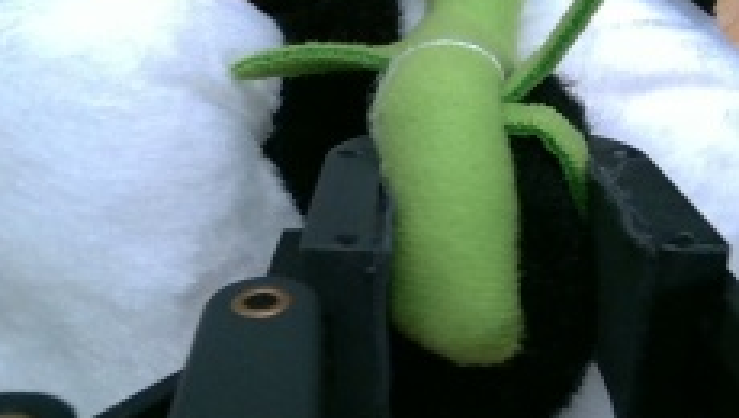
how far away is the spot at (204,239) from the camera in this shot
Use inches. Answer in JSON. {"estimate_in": 4.2}
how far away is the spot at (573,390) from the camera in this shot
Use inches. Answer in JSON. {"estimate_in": 4.3}
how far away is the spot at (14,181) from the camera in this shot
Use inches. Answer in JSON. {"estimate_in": 4.0}
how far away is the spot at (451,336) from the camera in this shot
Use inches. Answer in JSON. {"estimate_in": 3.8}
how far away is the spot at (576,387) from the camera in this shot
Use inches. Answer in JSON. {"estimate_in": 4.3}
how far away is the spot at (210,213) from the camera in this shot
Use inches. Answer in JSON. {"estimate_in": 4.3}
